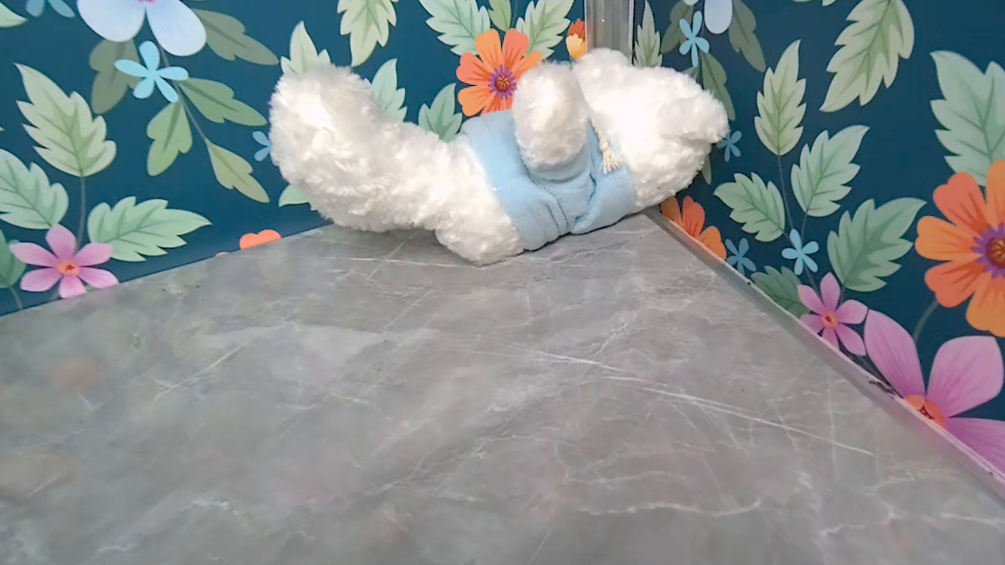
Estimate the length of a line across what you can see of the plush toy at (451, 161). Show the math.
True span ≈ 27.8 cm
Edges: (282, 173), (712, 145)
Span in the image = sqrt((712 - 282)^2 + (173 - 145)^2) = 431 px
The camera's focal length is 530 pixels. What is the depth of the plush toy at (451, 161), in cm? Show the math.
Distance from the camera = focal length * true span / span in the image = 530 * 27.8 / 431 = 34.2 cm
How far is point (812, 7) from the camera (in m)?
0.332
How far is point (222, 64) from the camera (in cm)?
38.5
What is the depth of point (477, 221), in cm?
34.9
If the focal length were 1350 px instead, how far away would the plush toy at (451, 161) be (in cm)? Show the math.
Distance from the camera = focal length * true span / span in the image = 1350 * 27.8 / 431 = 87.1 cm
